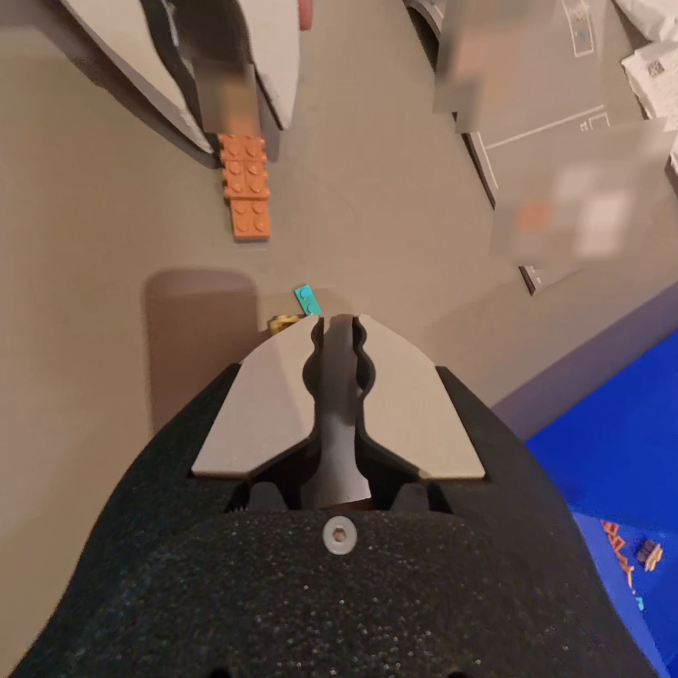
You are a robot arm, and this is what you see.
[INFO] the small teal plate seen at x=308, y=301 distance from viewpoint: 14.4 cm
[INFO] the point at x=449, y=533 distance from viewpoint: 5.0 cm
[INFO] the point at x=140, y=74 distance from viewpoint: 10.0 cm
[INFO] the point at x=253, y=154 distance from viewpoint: 12.6 cm
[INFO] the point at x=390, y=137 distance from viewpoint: 16.3 cm
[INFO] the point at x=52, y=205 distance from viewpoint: 12.1 cm
